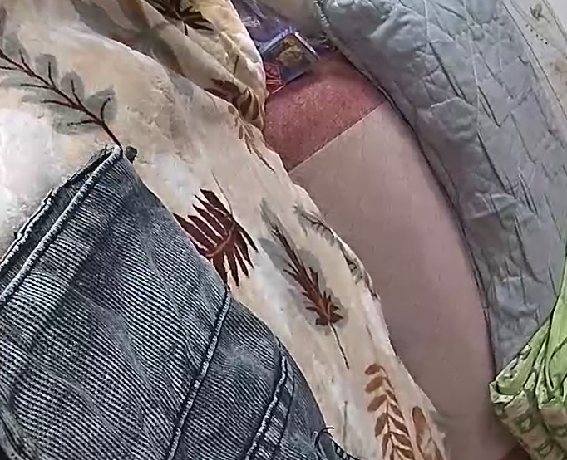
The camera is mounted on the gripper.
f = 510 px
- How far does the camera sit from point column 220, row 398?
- Roughly 16.1 cm.
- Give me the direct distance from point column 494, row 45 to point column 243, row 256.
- They're about 65.2 cm apart.
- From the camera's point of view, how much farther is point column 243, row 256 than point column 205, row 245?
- by 4.6 cm
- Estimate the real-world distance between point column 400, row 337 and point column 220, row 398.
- 62.8 cm or so.
